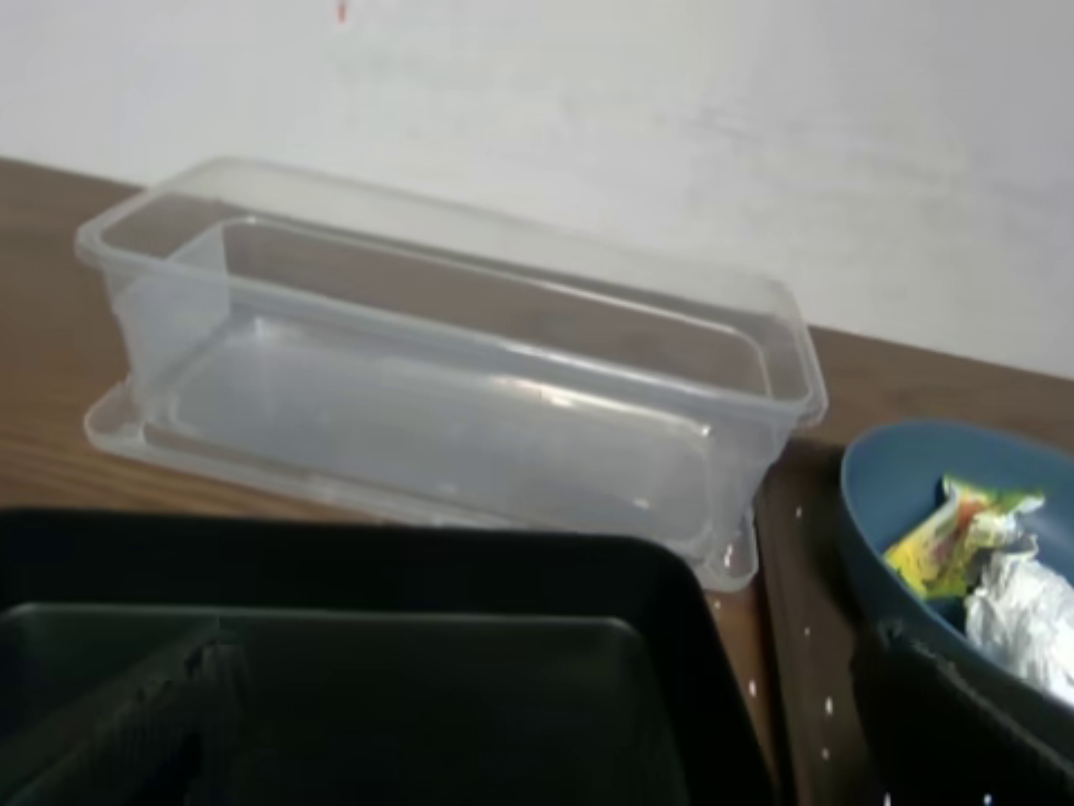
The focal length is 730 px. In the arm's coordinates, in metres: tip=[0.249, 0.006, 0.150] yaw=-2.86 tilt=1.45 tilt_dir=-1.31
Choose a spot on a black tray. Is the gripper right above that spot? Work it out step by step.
Black tray: pixel (468, 668)
Spot straight below the gripper: below the image
Offset right in the image ≈ 0.004 m
Offset up in the image ≈ 0.117 m
Image right, in the arm's axes = (cos(yaw), sin(yaw)) = (cos(-2.86), sin(-2.86)) = (-0.961, -0.278)
Image up, in the arm's axes = (-sin(yaw), cos(yaw)) = (0.278, -0.961)
Move = offset right × image right + offset up × image up = 0.004 × (-0.961, -0.278) + 0.117 × (0.278, -0.961) = (0.029, -0.114) m
Goal = tip + move = (0.249, 0.006) + (0.029, -0.114) = (0.278, -0.108) m
Distance to move = √(0.029² + (-0.114)²) = 0.118 m
Lined up (within 0.02 m)? 0.118 ≥ 0.02, so no
